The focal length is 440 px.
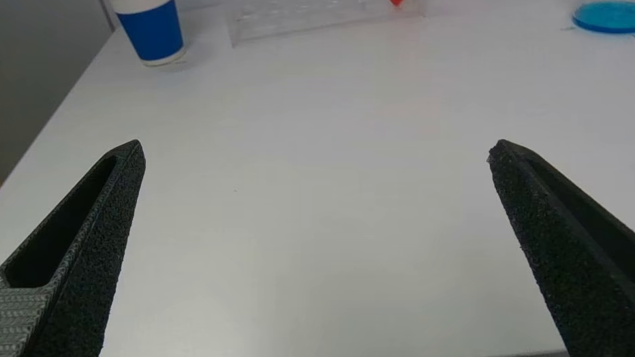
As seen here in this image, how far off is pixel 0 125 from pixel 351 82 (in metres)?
0.84

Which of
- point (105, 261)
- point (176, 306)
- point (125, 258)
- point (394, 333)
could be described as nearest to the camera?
point (105, 261)

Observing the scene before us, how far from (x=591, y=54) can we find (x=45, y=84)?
88.1 cm

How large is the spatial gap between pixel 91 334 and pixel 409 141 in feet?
0.99

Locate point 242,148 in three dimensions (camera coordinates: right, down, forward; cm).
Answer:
(-6.6, -2.6, 37.6)

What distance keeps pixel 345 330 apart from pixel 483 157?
0.566ft

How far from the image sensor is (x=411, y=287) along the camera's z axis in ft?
0.84

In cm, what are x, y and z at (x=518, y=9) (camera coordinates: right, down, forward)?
(23.1, -19.5, 51.9)

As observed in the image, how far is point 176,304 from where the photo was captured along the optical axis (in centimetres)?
26.4

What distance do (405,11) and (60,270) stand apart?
0.54 meters

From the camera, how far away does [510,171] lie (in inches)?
4.63

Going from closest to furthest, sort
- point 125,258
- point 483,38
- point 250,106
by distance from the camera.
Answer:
point 125,258 → point 250,106 → point 483,38

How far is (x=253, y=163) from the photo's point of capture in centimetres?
35.8

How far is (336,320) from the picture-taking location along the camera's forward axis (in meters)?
0.24

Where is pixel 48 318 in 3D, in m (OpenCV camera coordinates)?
(-0.044, 0.023, 0.068)

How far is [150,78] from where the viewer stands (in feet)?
1.66

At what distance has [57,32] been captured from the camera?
73.2cm

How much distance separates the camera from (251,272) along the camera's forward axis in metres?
0.28

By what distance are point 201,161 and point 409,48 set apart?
10.17 inches

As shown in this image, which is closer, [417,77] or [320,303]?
[320,303]

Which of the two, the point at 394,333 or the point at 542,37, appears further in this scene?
the point at 542,37

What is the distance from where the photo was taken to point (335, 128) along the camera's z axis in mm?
383

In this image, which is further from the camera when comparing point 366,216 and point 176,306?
point 366,216
